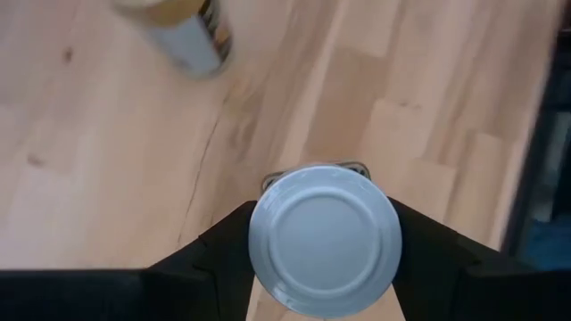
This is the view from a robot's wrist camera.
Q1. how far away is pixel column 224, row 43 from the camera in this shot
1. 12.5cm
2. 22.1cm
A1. 2. 22.1cm

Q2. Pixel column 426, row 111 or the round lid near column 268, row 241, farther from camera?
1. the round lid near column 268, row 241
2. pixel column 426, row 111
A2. 2. pixel column 426, row 111

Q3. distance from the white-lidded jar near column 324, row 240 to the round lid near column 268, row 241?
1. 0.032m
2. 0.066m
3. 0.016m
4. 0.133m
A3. 3. 0.016m

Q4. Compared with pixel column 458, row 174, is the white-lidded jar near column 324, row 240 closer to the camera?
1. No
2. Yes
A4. 2. Yes

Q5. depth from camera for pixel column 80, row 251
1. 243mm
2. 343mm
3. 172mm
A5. 1. 243mm

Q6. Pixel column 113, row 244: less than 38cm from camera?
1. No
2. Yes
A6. 2. Yes

